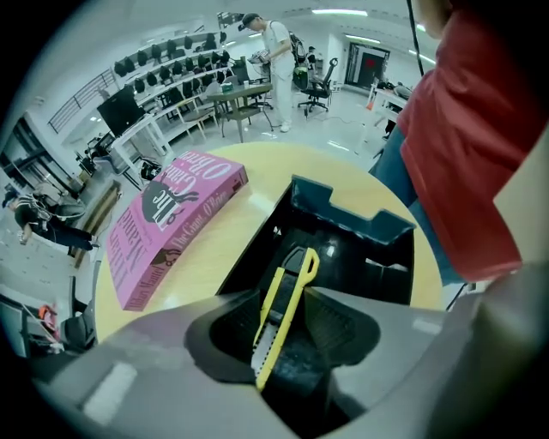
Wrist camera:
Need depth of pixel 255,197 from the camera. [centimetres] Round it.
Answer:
about 17 centimetres
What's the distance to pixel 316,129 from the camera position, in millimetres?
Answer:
about 1578 millimetres
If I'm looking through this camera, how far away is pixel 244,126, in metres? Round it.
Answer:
about 1.75 metres
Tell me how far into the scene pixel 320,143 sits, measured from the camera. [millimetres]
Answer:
about 1405 millimetres
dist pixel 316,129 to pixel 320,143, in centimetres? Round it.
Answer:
about 41 centimetres
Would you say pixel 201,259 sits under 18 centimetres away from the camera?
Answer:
yes
